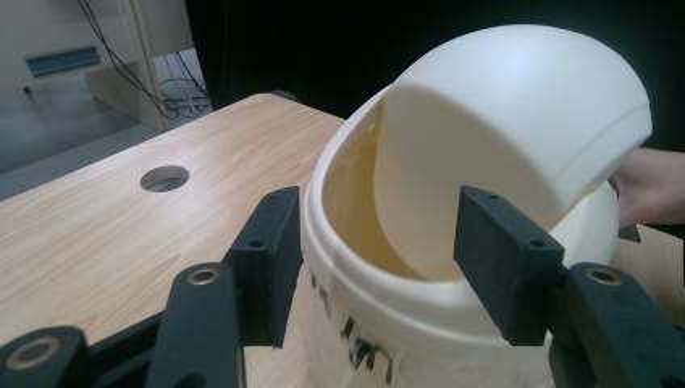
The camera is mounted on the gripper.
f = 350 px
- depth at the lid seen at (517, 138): 11.3 centimeters
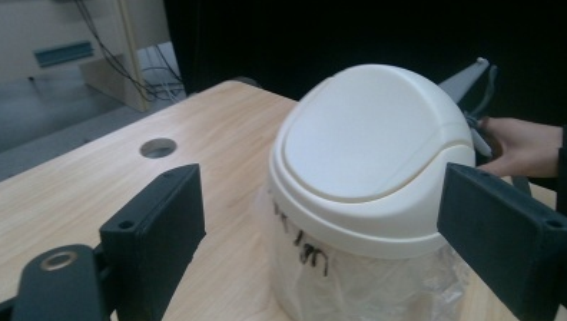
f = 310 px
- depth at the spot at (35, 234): 31.6 centimeters
